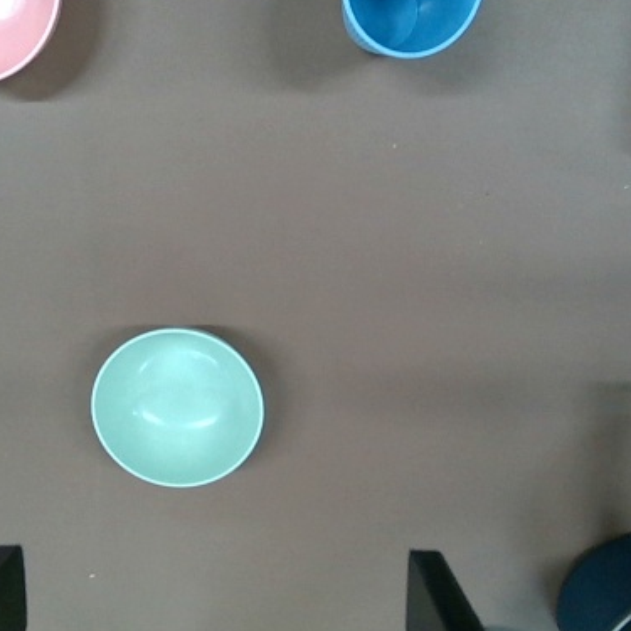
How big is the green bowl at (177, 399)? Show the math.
Actual size ≈ 13.9 cm
Edge pixels: (91, 408), (263, 408)
Size in the image = 263 - 91 = 172 px
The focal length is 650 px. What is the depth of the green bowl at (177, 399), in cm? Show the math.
Distance = focal length · actual size / size in the image = 650 · 13.9 / 172 = 52.5 cm
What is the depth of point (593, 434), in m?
0.580
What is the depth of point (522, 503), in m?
0.601
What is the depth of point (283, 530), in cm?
60.7
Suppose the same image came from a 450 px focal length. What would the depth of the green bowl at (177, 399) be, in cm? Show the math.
Distance = focal length · actual size / size in the image = 450 · 13.9 / 172 = 36.4 cm
